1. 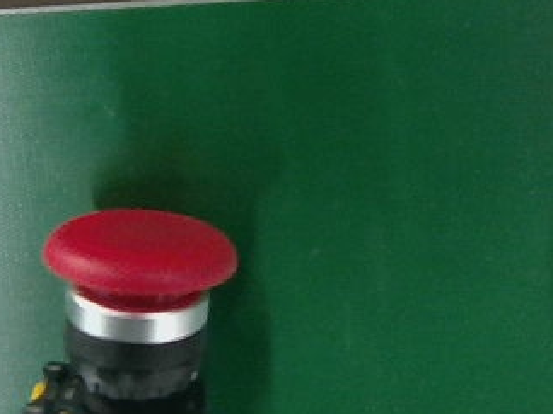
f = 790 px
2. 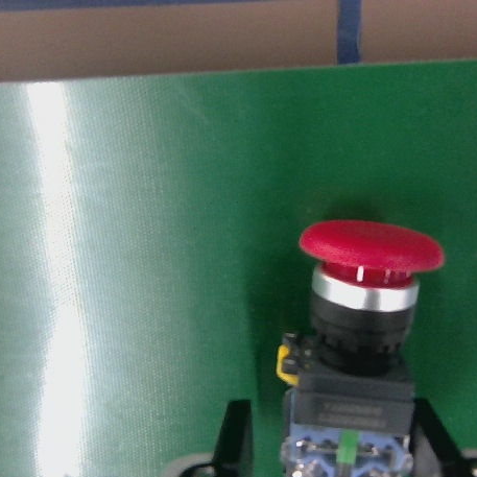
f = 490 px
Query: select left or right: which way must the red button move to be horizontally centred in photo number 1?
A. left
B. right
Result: B. right
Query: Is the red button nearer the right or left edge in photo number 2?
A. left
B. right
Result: B. right
